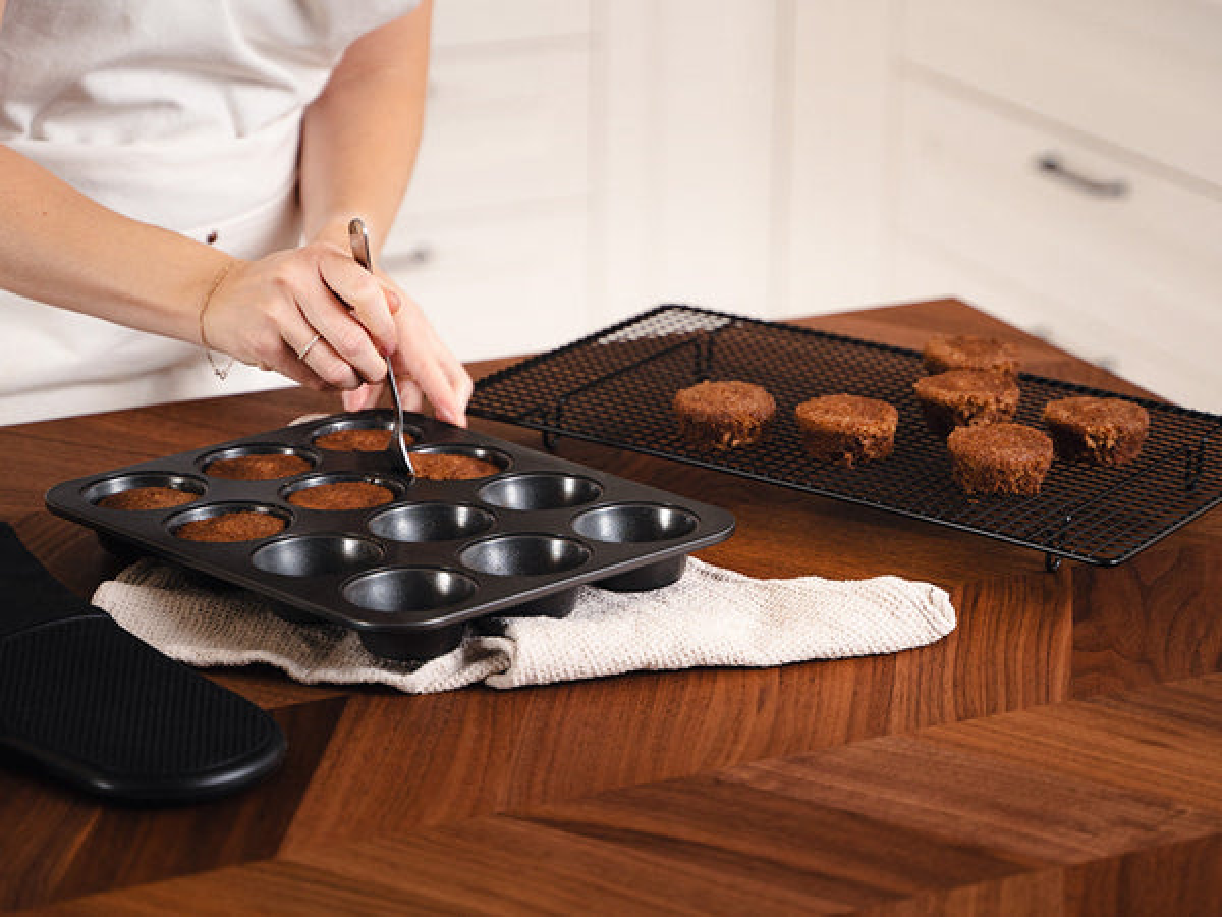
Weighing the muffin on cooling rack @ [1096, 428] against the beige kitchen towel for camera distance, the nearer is the beige kitchen towel.
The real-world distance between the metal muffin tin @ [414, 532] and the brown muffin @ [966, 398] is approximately 0.4 m.
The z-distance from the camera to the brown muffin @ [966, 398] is 1.4 m.
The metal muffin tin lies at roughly 1.3 m from the camera.
